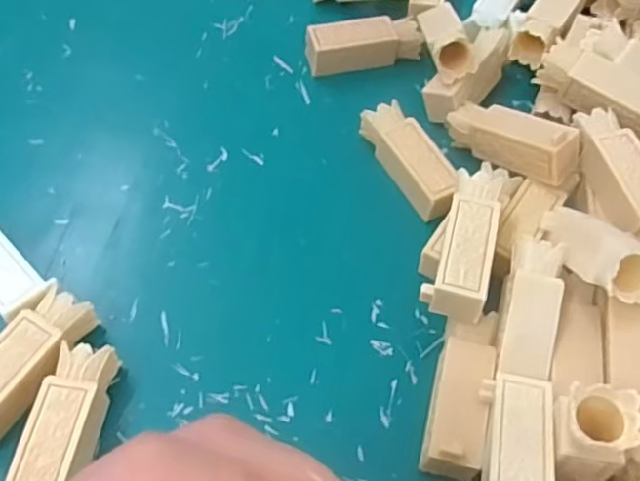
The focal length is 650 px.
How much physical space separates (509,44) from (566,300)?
14.9 centimetres

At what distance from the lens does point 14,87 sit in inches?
13.38

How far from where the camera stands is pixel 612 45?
11.91 inches

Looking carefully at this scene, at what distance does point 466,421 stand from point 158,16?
11.08 inches

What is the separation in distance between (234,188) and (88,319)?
9.1 cm

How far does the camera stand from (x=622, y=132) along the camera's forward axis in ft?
0.937

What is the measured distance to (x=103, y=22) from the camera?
0.367 m

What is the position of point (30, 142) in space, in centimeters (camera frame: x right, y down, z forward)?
(-14.2, -4.8, 31.9)

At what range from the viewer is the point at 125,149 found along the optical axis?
0.319m

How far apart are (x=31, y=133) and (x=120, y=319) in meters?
0.119

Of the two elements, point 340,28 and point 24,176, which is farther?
point 340,28

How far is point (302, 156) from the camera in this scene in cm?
32.1

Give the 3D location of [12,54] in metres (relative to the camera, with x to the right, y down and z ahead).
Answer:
(-0.168, -0.102, 0.352)

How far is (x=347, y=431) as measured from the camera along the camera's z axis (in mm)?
251

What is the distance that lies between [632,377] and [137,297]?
0.638 feet

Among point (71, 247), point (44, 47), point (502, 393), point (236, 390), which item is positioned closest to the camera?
point (502, 393)

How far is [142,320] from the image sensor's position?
27.0 cm

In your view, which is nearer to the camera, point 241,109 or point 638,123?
point 638,123

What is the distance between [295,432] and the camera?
0.249 metres

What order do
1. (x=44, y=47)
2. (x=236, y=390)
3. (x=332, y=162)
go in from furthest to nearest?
(x=44, y=47) → (x=332, y=162) → (x=236, y=390)

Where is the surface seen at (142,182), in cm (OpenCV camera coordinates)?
(-8.4, -2.7, 30.8)

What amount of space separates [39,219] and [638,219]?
0.849 ft
